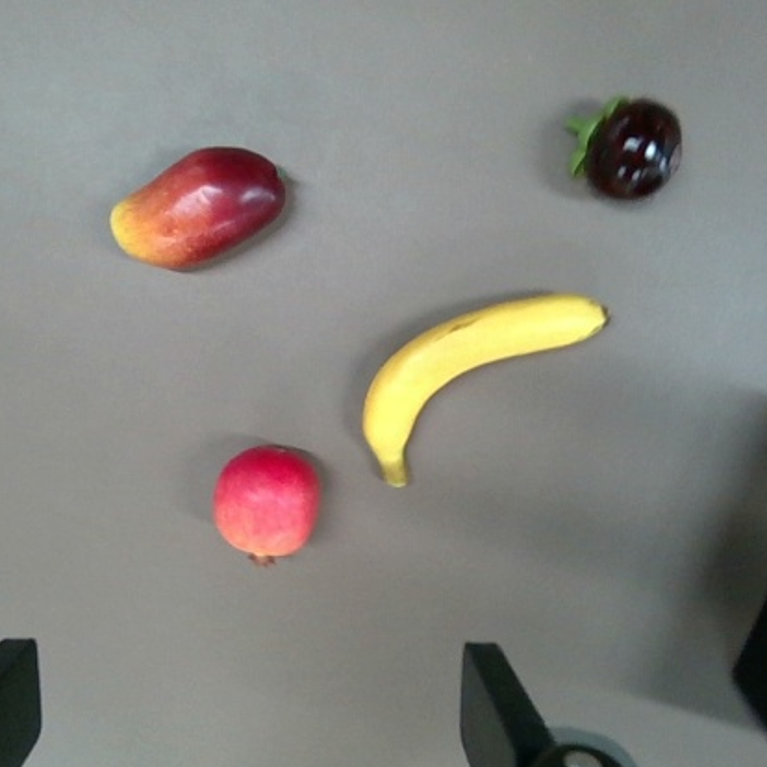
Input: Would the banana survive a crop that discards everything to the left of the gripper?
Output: yes
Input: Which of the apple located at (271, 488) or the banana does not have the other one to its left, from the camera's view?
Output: the apple
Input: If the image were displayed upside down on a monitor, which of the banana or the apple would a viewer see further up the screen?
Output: the apple
